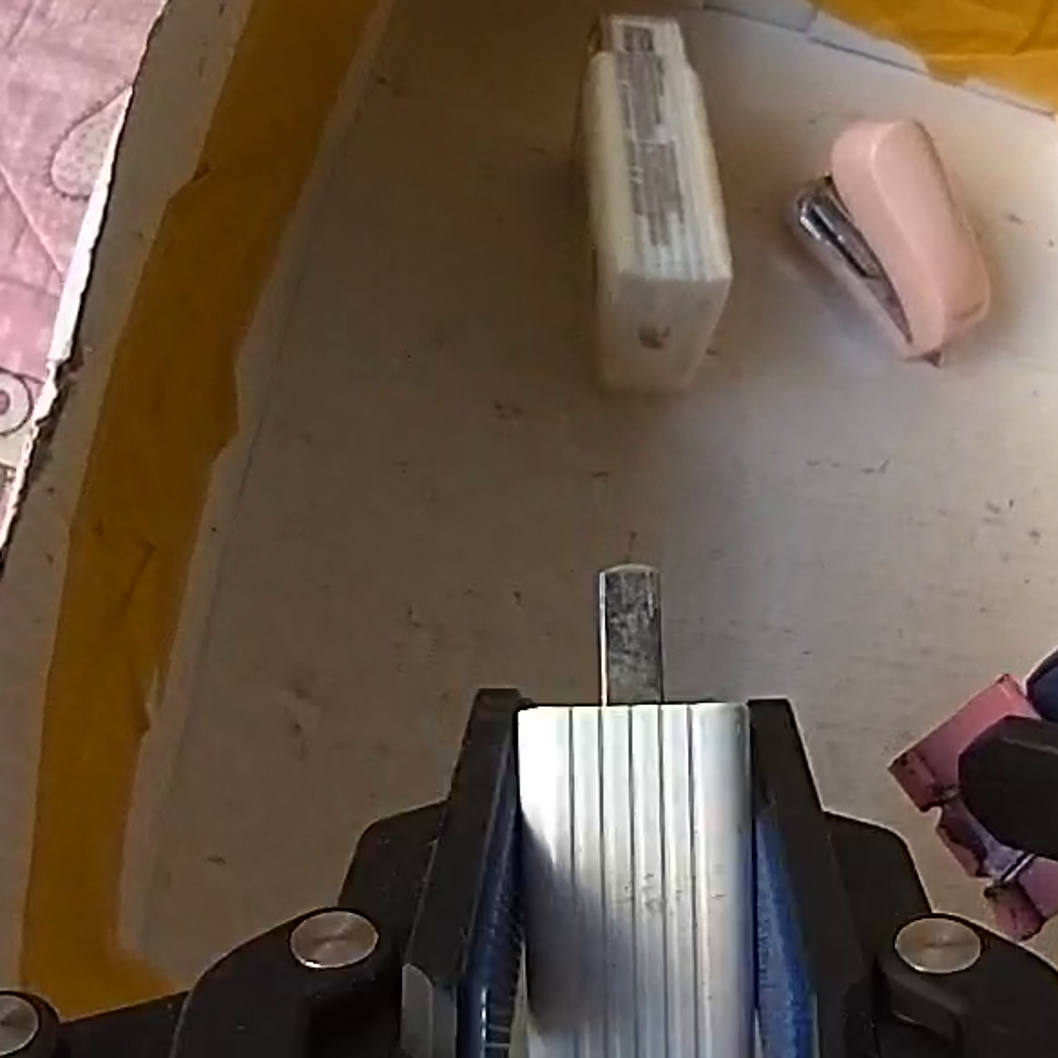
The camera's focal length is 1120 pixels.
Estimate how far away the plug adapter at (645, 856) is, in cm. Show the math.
Actual size ≈ 2.1 cm
Edge pixels: (520, 861), (752, 853)
Size in the image = √((752 − 520)² + (861 − 853)²) = 232 px
Depth = focal length × actual size ÷ size in the image = 1120 × 2.1 ÷ 232 = 10.1 cm
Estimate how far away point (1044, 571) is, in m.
0.271
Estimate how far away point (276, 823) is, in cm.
20.8
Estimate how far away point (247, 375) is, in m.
0.223
